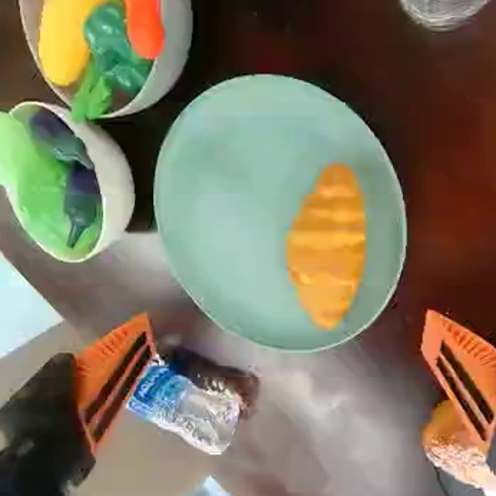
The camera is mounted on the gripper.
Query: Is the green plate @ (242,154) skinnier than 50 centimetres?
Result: Yes.
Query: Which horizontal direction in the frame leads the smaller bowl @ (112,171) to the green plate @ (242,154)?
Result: right
